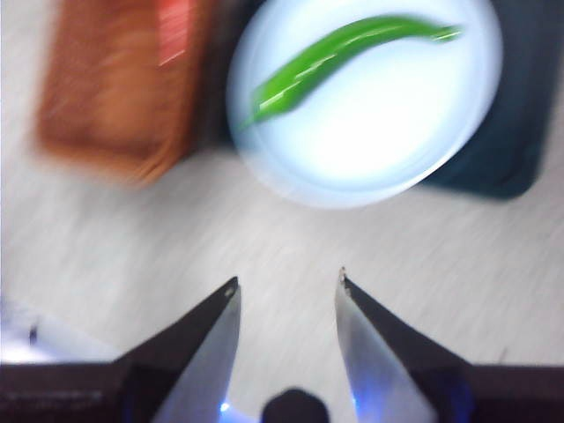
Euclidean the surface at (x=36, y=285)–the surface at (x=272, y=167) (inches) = 13.8
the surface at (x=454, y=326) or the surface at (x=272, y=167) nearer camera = surface at (x=454, y=326)
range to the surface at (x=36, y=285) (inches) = 18.9
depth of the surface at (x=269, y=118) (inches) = 13.6
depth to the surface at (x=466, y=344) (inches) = 11.1
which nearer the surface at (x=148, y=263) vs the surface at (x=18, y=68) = surface at (x=148, y=263)
